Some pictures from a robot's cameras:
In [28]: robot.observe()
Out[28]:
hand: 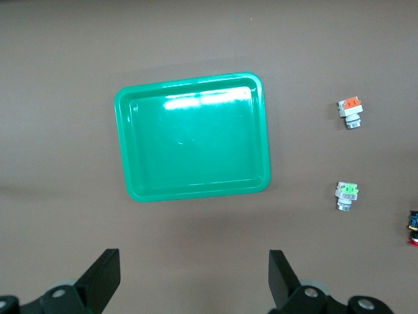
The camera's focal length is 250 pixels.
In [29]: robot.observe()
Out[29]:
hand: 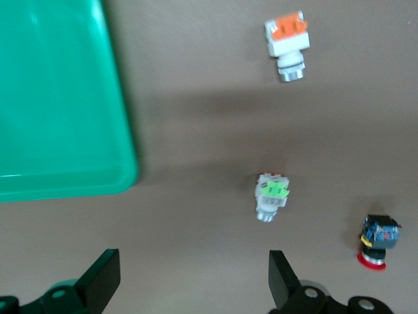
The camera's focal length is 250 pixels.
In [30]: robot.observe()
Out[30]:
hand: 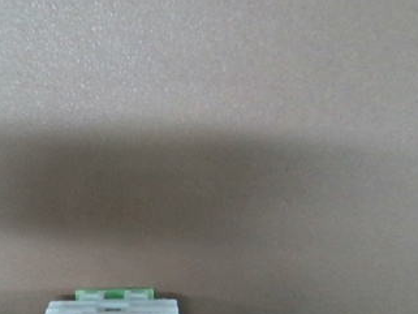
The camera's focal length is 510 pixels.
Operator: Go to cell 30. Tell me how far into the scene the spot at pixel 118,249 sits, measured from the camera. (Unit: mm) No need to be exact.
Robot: 147 mm.
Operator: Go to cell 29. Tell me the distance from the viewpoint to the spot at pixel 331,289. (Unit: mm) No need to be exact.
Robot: 431 mm.
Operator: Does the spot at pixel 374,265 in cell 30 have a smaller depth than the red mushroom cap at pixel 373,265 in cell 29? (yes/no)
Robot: Yes.
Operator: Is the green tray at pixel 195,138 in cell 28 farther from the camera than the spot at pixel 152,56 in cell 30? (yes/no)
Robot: Yes.
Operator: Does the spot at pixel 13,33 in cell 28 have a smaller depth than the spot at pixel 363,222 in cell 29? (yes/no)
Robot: No.
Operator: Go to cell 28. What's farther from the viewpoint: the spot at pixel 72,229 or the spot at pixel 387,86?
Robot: The spot at pixel 72,229.
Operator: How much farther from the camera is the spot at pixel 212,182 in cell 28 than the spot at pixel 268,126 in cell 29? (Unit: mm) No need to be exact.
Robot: 279 mm.
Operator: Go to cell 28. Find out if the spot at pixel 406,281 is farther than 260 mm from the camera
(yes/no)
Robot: Yes.
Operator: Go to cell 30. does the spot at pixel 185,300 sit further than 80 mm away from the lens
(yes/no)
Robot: Yes.
